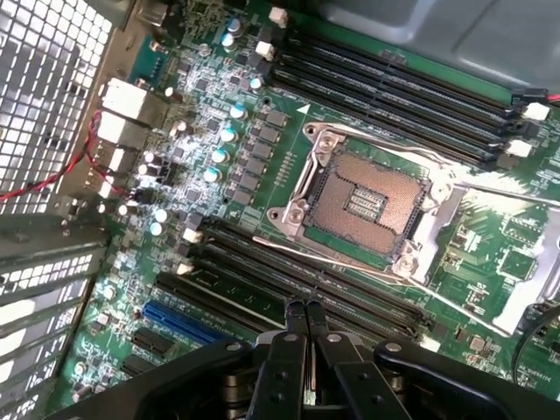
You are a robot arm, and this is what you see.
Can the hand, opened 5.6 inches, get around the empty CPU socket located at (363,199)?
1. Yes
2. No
1.
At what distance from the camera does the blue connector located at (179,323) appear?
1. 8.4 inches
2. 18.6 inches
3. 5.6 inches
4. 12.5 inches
1.
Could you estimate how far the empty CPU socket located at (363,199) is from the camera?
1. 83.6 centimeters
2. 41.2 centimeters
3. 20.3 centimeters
3.
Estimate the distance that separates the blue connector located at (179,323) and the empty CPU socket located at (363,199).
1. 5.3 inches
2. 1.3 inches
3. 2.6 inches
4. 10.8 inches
1.
